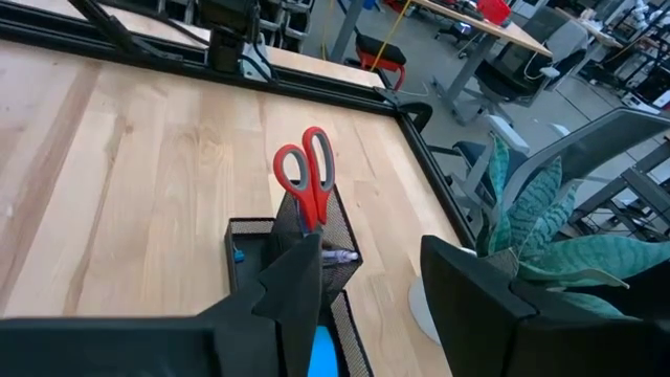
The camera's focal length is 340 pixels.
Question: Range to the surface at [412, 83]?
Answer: approx. 302.0 centimetres

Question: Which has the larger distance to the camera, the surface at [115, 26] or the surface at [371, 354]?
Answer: the surface at [115, 26]

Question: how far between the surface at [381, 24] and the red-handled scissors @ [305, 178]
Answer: approx. 372.6 centimetres

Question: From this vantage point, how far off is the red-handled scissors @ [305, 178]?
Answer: approx. 32.6 centimetres

